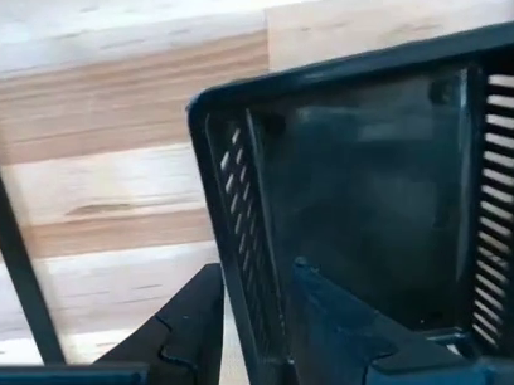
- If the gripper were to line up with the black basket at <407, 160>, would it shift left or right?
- The black basket at <407, 160>? right.
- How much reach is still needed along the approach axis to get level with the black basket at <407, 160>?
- Estimated 6.2 centimeters.
